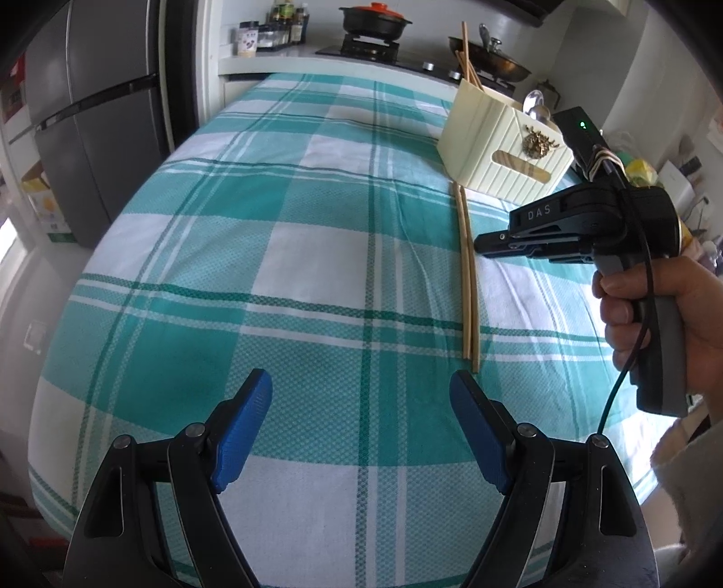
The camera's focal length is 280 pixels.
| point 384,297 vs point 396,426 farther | point 384,297 |
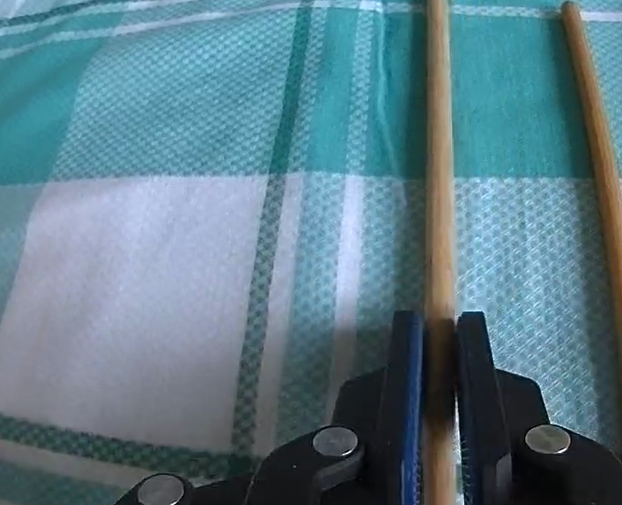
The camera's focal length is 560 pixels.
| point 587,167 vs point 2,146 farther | point 2,146 |
